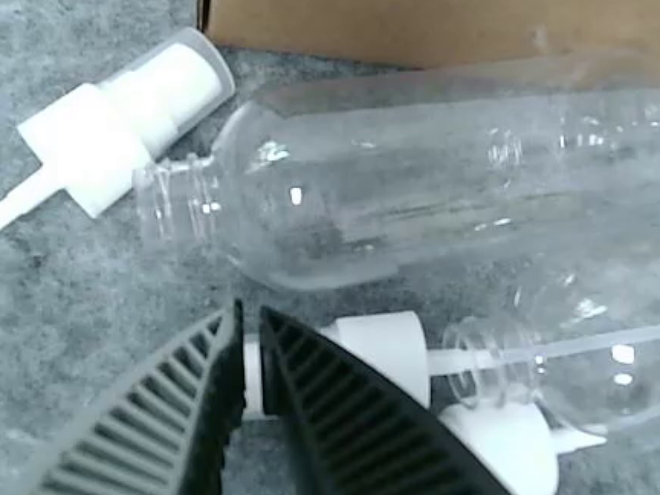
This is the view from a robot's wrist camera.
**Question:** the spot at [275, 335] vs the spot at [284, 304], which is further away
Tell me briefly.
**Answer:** The spot at [284, 304] is more distant.

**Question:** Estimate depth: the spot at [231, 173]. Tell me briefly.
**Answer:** 0.139 m from the camera.

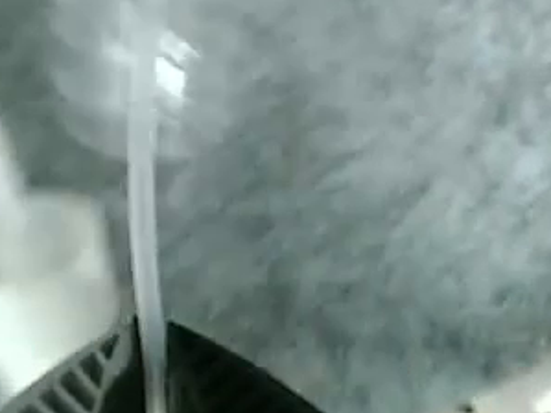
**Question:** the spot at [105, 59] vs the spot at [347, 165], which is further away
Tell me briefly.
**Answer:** The spot at [347, 165] is more distant.

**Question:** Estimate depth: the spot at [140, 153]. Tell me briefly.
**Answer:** 0.120 m from the camera.

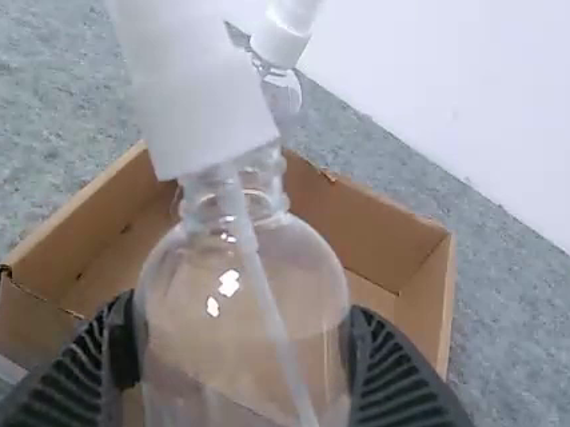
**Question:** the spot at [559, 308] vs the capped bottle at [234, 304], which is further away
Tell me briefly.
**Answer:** The spot at [559, 308] is more distant.

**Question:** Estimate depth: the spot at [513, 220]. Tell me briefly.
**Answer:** 0.479 m from the camera.

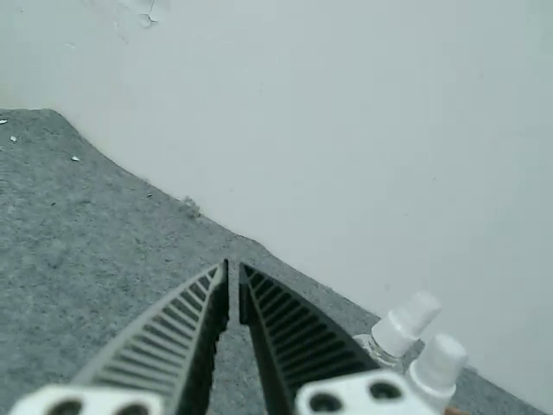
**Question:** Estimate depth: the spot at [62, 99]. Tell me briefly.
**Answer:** 0.511 m from the camera.

